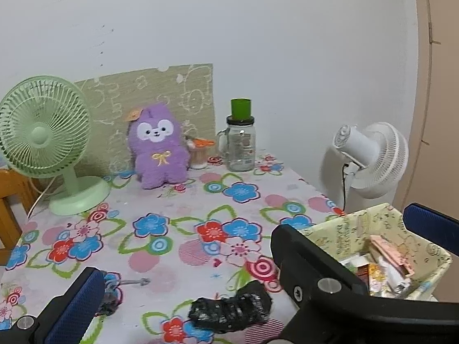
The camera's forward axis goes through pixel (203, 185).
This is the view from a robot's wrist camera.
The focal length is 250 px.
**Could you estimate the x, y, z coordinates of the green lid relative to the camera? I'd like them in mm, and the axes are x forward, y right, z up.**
(590, 81, 229)

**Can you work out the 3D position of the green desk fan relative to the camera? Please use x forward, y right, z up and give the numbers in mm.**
(384, -309, 135)

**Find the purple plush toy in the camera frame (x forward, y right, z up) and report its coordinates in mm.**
(595, -119, 117)

